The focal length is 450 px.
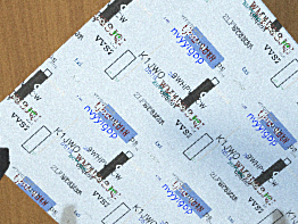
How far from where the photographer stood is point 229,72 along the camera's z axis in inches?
9.35

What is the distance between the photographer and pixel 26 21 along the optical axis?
301 millimetres

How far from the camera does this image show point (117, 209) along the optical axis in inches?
10.43

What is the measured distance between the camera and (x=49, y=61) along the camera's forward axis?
0.785 ft

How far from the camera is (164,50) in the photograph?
0.235 metres

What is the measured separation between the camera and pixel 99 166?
0.257 m

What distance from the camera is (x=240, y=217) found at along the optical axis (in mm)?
264
